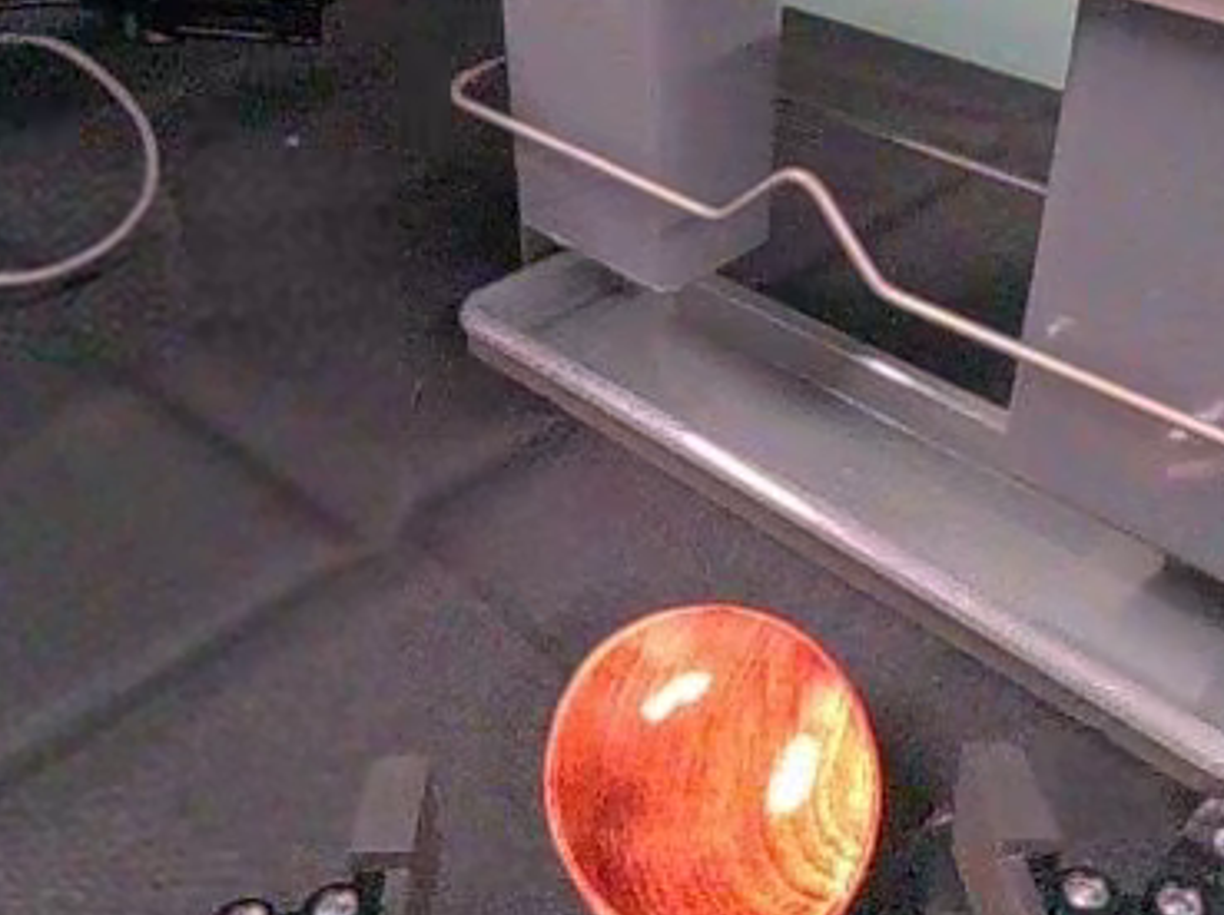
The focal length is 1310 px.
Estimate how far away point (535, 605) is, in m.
0.301
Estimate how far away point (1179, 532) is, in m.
0.245
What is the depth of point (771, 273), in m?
0.420
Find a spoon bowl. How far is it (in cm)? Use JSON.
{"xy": [711, 757], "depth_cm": 24.4}
